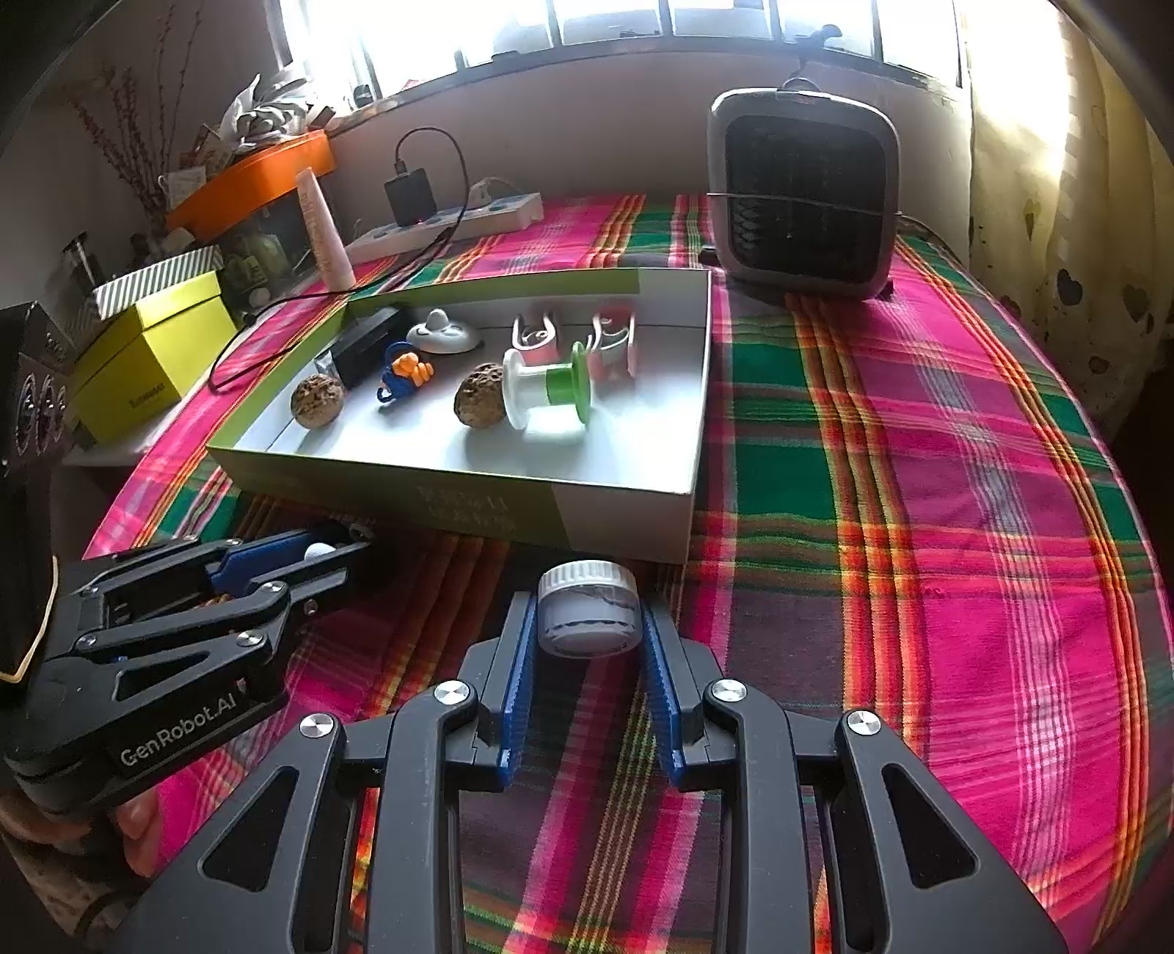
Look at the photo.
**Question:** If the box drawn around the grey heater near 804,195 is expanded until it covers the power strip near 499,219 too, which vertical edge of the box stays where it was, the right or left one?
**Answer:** right

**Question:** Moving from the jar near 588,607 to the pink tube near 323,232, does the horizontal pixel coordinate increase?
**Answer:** no

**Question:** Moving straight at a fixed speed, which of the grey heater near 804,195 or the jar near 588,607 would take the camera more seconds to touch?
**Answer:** the grey heater

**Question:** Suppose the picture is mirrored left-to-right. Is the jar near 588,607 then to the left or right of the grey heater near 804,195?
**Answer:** right

